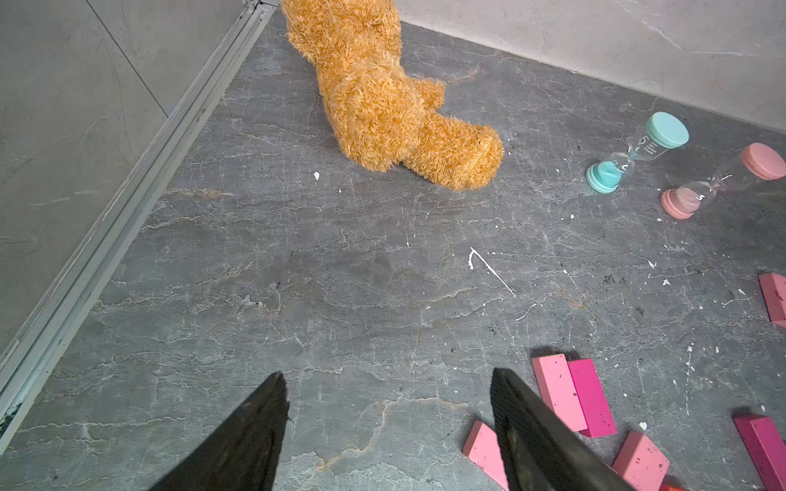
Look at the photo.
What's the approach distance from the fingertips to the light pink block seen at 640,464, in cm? 6.8 centimeters
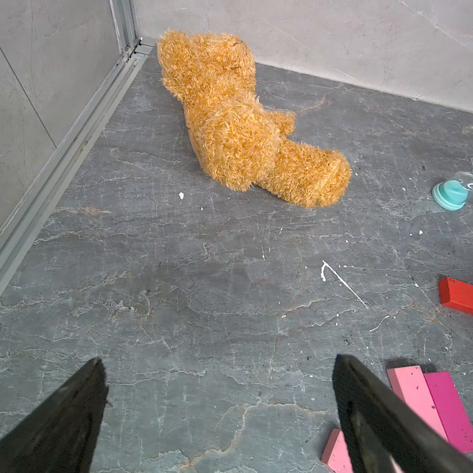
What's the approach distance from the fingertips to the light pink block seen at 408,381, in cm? 10.4 centimeters
